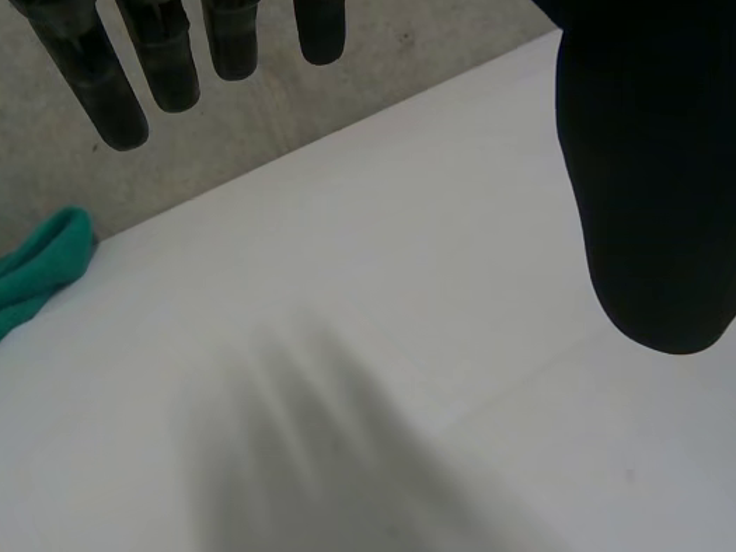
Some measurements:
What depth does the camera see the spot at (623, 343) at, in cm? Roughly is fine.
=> 24cm
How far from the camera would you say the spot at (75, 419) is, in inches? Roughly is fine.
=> 12in
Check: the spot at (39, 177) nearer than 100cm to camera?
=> Yes
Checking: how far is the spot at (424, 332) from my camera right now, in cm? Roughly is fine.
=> 28cm
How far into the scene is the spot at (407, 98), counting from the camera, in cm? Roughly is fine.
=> 77cm
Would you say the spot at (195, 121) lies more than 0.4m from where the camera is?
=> Yes
